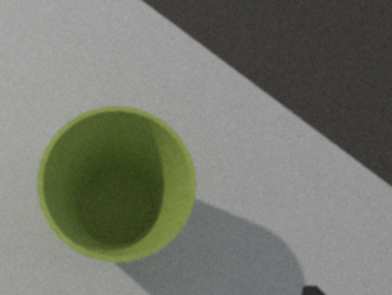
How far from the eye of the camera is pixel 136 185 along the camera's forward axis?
0.320 m

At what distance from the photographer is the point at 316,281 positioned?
0.330 meters

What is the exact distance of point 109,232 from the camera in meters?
0.307

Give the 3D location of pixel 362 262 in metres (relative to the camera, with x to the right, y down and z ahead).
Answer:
(0.119, 0.083, 0.341)

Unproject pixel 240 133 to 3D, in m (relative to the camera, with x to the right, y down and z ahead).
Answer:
(0.033, -0.011, 0.353)

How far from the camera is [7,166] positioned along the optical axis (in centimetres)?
30.9

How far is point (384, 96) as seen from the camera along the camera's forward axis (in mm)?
1171

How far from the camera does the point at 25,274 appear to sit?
11.44 inches

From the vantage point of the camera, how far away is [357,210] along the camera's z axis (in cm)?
35.2

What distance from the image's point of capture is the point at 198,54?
0.367 metres

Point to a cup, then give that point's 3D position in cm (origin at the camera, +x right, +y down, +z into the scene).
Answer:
[116, 184], at (-5.9, 2.7, 31.8)
